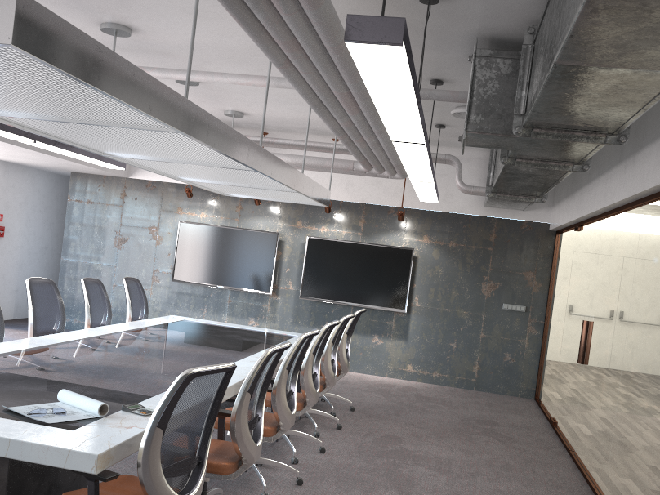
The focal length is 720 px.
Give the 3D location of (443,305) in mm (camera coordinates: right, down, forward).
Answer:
(1673, 860, 10640)

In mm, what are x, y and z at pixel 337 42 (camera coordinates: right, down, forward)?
(40, -1069, 3830)

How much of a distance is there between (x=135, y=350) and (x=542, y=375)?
6.28 m

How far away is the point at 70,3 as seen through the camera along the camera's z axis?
217 inches

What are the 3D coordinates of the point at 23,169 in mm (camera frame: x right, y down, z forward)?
(-5030, -1277, 11868)

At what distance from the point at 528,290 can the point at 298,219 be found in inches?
139

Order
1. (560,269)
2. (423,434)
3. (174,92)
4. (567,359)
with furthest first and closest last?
(560,269) → (567,359) → (423,434) → (174,92)

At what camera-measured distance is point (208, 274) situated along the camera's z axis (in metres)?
11.1

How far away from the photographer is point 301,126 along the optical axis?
963 cm

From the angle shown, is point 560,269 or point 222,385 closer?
point 222,385

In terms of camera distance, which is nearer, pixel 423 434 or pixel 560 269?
pixel 423 434

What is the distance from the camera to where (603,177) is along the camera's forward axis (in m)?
6.90

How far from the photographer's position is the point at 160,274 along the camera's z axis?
1139 centimetres

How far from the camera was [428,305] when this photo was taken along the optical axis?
10679 millimetres

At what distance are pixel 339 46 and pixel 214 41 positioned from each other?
248 cm

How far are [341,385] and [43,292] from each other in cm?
430

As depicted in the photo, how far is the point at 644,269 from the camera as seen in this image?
5.46 metres

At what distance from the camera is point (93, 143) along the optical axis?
5369 millimetres

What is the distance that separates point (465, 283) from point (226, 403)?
458 cm

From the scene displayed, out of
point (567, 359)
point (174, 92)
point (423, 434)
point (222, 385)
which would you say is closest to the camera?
point (222, 385)

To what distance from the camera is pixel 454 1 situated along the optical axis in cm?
453

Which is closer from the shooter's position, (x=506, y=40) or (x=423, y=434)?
(x=506, y=40)

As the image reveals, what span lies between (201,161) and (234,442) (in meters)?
2.47
